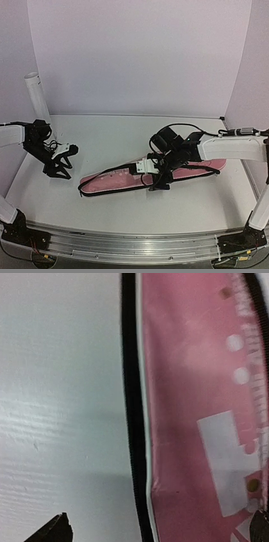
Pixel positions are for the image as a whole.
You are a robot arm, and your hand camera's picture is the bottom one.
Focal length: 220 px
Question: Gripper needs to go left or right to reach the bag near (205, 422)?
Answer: Right.

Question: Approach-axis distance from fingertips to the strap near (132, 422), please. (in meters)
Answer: Around 0.091 meters.

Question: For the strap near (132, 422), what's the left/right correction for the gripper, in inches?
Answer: 0.8 inches left.

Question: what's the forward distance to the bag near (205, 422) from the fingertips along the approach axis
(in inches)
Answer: Around 3.9 inches.

